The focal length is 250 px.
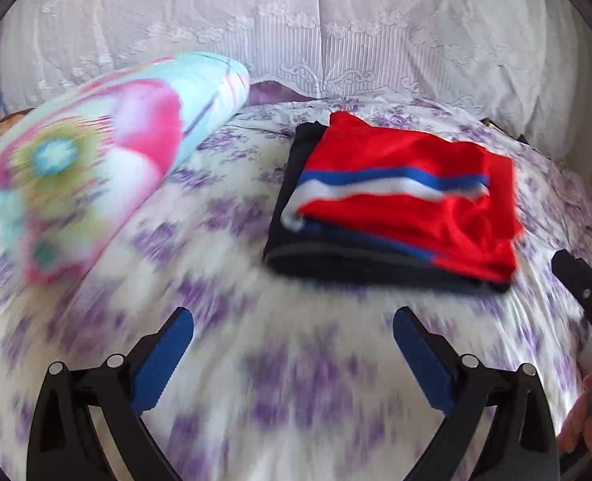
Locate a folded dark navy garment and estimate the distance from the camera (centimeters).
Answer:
(294, 236), 18.2 centimeters

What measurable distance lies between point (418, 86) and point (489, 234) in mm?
324

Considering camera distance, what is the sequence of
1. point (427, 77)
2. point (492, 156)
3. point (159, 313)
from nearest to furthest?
point (159, 313)
point (492, 156)
point (427, 77)

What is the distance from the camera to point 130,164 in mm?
154

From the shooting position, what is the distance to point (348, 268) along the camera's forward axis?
0.177 m

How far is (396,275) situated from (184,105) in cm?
26.8

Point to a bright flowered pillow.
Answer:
(95, 156)

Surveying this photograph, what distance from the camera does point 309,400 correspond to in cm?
11.8

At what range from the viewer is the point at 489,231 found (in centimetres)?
16.6

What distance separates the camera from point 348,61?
1.135 feet

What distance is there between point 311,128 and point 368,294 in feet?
0.765

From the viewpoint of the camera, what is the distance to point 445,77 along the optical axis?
305mm

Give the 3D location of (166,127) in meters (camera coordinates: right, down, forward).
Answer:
(-0.123, -0.108, 0.193)

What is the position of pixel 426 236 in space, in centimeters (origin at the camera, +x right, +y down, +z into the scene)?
(9.9, -0.3, 16.8)

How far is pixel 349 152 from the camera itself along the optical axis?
22.9 centimetres

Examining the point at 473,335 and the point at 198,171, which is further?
the point at 198,171

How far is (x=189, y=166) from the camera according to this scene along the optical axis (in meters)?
0.267

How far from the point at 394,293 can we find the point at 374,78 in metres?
0.377
